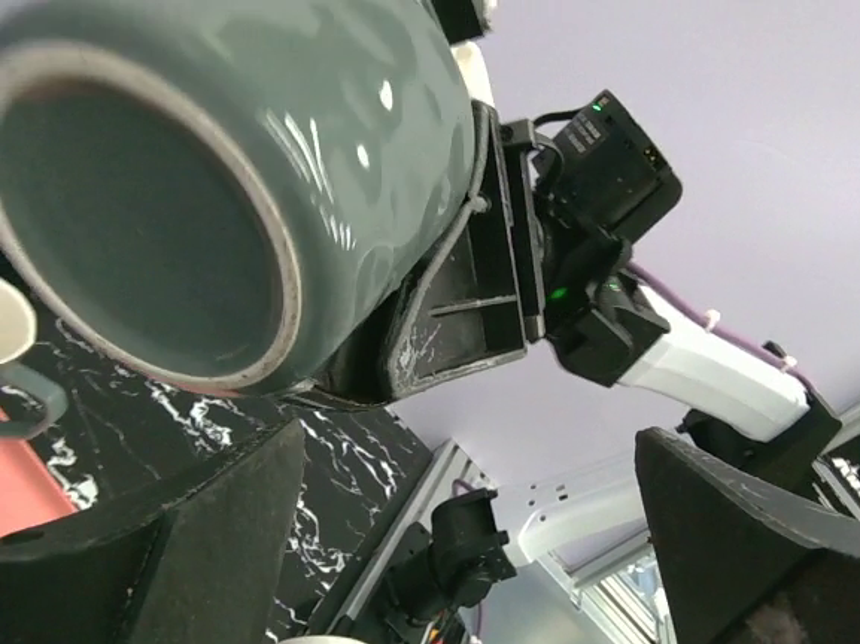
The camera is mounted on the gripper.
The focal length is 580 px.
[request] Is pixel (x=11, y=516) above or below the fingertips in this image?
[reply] Below
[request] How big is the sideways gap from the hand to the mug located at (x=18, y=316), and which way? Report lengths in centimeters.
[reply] Left by 28.0 centimeters
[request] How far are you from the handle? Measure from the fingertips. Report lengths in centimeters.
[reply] 32.9 centimeters
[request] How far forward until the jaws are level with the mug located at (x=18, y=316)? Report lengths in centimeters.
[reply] 16.5 centimeters
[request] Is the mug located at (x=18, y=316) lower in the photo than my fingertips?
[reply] No
